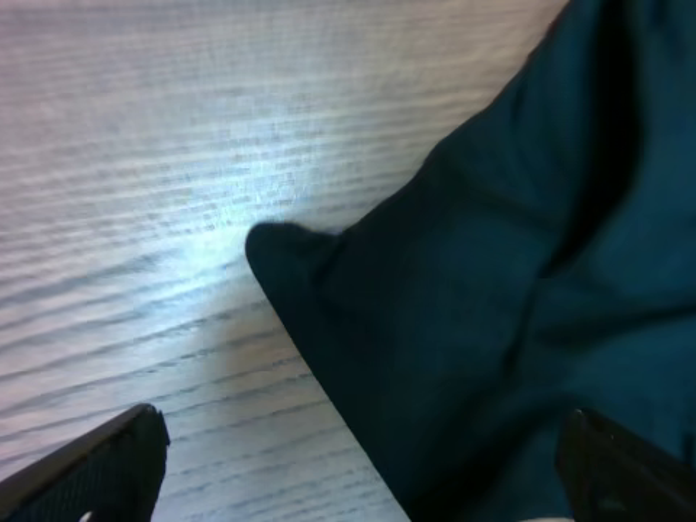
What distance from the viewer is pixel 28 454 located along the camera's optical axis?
0.17m

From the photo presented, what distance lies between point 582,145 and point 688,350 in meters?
0.09

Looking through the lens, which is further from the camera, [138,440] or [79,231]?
[79,231]

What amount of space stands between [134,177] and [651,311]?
200 mm

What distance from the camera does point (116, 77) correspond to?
0.546 ft

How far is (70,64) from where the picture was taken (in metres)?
0.17

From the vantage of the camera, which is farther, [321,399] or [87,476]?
[321,399]

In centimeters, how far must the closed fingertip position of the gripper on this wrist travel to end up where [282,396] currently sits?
8.9

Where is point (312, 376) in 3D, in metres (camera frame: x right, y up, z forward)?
(-0.013, -0.044, 0.179)

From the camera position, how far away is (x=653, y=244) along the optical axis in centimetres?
17.1

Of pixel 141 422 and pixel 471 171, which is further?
pixel 471 171

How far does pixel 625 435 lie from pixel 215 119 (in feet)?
0.51

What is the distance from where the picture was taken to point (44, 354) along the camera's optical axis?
169mm

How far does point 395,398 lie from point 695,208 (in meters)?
0.14

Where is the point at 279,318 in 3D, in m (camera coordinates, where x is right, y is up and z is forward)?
(-0.025, -0.021, 0.177)

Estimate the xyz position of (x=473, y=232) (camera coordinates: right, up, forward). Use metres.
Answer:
(0.048, 0.011, 0.179)

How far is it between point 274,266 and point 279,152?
0.136 feet

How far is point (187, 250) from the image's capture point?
0.565ft

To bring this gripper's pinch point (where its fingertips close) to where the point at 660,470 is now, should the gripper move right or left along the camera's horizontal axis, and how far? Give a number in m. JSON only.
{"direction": "right", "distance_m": 0.042}

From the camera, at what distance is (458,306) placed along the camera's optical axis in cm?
18.1

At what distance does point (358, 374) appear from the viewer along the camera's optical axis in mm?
179

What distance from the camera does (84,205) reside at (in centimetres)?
16.8

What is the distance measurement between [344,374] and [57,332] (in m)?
0.10

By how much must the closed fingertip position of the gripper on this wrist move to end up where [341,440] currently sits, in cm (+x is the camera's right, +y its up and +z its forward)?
(-0.5, -3.5, 8.7)

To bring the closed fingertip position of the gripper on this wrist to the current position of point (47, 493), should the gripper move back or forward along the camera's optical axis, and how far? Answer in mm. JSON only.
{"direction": "back", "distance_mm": 33}
